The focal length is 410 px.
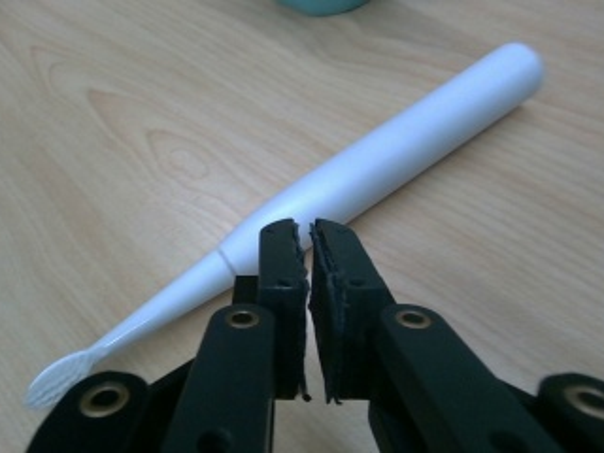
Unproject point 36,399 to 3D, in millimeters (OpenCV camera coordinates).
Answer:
(-97, 63, 142)

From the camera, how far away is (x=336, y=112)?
19.8 centimetres

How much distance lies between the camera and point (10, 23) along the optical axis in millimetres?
270

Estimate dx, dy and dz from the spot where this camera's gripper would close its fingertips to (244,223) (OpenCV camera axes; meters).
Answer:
(-0.022, -0.008, 0.041)

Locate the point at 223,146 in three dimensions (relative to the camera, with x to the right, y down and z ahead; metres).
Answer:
(-0.038, -0.039, 0.195)

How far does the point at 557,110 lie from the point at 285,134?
0.390 ft

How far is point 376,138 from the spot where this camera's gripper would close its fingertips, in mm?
70

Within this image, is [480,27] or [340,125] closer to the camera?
[340,125]

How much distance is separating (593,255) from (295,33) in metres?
0.178

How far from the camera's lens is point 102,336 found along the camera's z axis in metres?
0.153

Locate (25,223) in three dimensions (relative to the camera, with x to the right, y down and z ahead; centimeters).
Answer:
(-13.1, -0.1, 18.4)

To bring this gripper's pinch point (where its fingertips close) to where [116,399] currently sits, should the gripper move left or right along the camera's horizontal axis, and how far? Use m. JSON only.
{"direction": "left", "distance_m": 0.025}

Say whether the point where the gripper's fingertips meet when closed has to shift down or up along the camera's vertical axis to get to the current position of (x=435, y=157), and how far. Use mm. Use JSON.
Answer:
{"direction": "up", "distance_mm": 34}

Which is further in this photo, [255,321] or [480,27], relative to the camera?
[480,27]

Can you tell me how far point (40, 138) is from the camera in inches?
8.31

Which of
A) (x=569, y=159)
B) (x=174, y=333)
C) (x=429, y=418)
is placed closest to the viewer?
(x=429, y=418)

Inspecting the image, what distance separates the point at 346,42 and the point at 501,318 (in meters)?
0.158

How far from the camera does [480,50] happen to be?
8.23 inches

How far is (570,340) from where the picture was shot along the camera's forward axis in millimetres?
140

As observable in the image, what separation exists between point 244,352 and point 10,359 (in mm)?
145

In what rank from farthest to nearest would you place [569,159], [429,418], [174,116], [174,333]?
[174,116] → [569,159] → [174,333] → [429,418]

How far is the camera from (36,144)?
209 mm

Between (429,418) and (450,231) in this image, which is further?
(450,231)

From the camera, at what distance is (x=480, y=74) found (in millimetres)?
170

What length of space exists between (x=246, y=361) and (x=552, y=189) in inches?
6.12

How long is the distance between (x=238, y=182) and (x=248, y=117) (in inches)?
1.53

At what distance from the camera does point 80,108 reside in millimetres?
219
